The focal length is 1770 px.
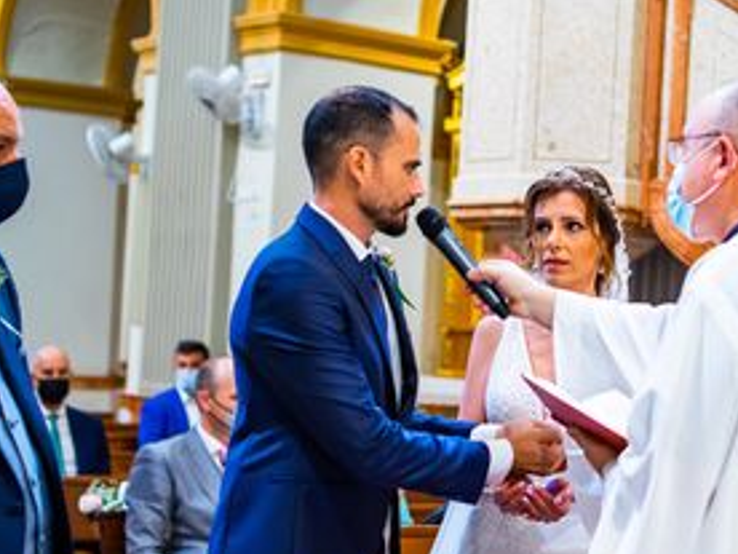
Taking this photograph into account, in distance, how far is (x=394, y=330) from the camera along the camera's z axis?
3.34 metres

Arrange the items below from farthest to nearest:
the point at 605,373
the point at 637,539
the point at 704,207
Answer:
the point at 605,373, the point at 704,207, the point at 637,539

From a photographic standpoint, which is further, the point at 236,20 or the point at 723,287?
the point at 236,20

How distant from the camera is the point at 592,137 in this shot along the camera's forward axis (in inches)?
295

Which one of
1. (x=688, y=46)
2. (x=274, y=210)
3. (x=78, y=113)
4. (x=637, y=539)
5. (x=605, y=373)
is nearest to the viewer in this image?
(x=637, y=539)

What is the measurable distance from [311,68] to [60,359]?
282cm

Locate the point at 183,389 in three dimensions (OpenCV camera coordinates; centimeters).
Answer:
(-81, 49, 786)

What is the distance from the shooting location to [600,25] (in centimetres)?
748

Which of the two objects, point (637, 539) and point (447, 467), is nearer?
point (637, 539)

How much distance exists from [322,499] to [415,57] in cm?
876

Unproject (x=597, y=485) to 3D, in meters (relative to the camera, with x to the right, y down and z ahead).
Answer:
(0.41, 0.38, 3.19)

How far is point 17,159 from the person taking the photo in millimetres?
2816

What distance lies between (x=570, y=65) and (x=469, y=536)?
4254 mm

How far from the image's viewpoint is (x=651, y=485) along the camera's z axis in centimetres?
246

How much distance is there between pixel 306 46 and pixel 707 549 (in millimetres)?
9041

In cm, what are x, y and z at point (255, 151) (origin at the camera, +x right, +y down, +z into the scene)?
(-72, -80, 1144)

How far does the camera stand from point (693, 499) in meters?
2.47

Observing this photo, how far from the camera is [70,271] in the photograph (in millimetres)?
15083

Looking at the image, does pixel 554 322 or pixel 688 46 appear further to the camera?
pixel 688 46

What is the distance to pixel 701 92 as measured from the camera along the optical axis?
7.33 metres

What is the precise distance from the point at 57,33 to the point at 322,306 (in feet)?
41.2

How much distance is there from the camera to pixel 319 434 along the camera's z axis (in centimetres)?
306

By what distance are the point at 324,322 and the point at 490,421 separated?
83cm
